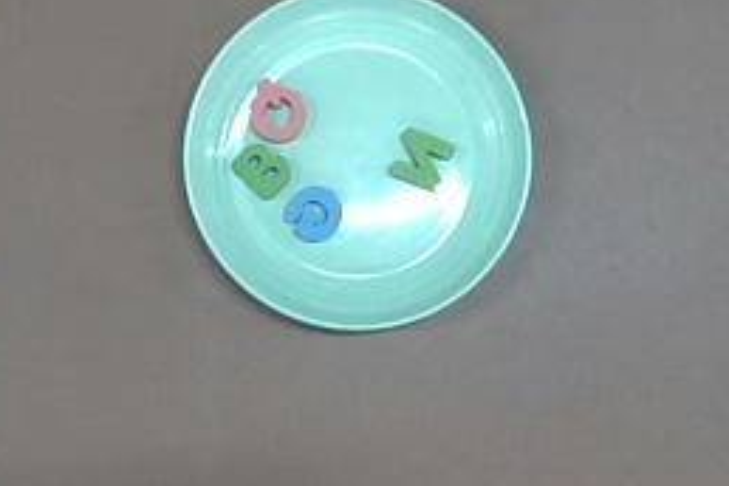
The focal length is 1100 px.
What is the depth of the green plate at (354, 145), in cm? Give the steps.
Physical size ≈ 19.8 cm
Edge pixels: (185, 158), (529, 158)
Size in pixels = 529 - 185 = 344 px
Depth = focal length × physical size / size in pixels = 1100 × 19.8 / 344 = 63.3 cm
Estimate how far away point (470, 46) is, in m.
0.630
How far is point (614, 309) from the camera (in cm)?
64.6
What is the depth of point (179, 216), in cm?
64.7
